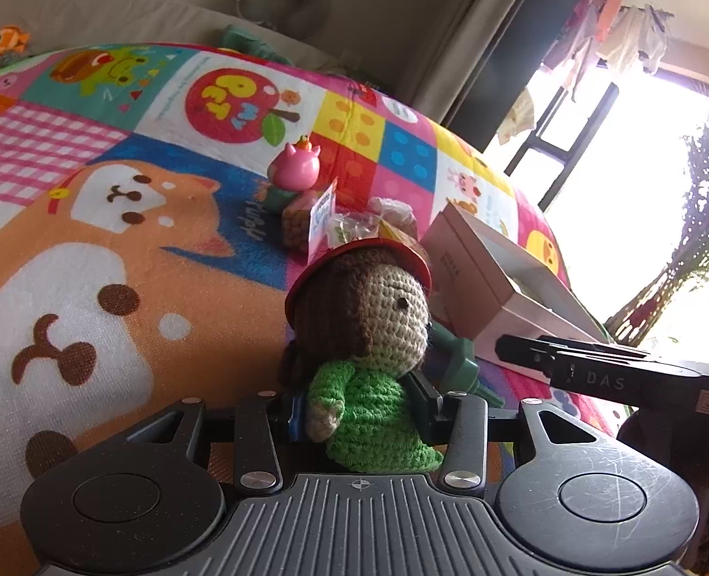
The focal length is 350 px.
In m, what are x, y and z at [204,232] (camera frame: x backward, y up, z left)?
(-0.226, 0.039, 0.106)

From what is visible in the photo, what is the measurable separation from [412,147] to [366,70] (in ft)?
2.996

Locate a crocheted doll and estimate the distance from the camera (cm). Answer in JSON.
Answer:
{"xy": [372, 342], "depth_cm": 12.8}

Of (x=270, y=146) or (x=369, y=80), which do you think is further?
(x=369, y=80)

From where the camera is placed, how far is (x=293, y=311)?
14.7cm

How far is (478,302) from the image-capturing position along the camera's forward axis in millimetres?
280

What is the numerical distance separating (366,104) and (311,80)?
0.302 ft

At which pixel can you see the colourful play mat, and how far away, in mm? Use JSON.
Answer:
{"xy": [127, 250], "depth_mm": 172}

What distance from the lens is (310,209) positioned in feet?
0.794

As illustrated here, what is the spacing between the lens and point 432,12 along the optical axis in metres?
1.048

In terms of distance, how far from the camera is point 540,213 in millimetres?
660

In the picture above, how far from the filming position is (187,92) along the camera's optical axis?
0.338 meters

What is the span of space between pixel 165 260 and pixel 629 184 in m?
2.865

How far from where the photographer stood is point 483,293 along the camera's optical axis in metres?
0.278

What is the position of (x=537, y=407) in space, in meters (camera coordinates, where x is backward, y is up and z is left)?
(-0.084, -0.034, -0.052)

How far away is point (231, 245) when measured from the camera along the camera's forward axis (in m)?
0.232

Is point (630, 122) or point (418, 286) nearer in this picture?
point (418, 286)

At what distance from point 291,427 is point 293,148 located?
0.777 feet

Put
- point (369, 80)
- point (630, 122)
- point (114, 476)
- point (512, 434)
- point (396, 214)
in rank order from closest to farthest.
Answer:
point (114, 476), point (512, 434), point (396, 214), point (369, 80), point (630, 122)

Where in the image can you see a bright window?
[636,176]
